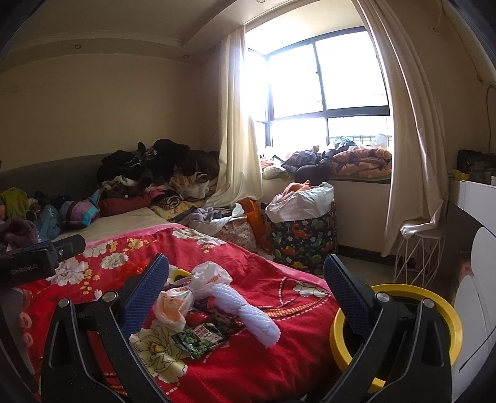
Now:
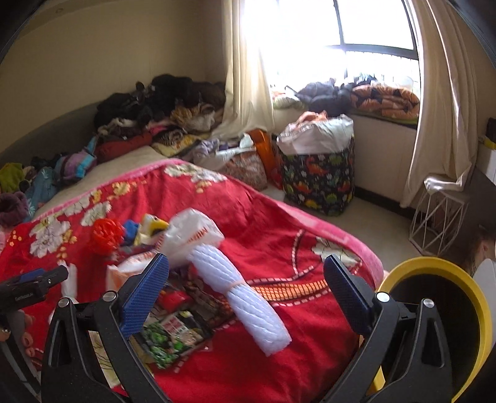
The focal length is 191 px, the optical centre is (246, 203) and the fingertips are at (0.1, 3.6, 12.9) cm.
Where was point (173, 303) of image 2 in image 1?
[200, 319]
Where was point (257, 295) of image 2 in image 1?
[259, 310]
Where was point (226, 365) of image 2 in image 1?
[239, 356]
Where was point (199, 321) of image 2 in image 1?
[219, 329]
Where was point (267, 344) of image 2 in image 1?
[266, 339]
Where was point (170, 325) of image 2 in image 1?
[200, 332]
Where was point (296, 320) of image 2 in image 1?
[283, 327]
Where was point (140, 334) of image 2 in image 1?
[179, 337]
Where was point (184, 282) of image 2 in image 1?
[205, 309]
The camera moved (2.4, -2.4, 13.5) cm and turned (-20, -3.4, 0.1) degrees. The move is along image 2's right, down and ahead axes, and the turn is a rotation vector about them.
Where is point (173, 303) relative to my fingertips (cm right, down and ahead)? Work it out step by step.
Same point in image 1: (200, 319)
Lens distortion: too large to triangulate
Estimated depth ≈ 18.0 cm
Right of the camera ≈ -8.2 cm
Down from the camera ≈ 11.2 cm
From the fingertips = (right, down, depth) - fingertips = (-8.2, 11.2, 18.0) - (0.1, 3.6, 12.9) = (-8.3, 7.6, 5.1) cm
Between the fingers? no
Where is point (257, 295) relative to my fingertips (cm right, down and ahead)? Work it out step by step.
Same point in image 1: (259, 310)
Lens distortion: too large to triangulate
Estimated depth ≈ 16.7 cm
Right of the camera ≈ 1.0 cm
Down from the camera ≈ 8.8 cm
From the fingertips = (right, down, depth) - fingertips = (1.0, 8.8, 16.7) - (0.1, 3.6, 12.9) = (0.9, 5.2, 3.8) cm
Between the fingers? no
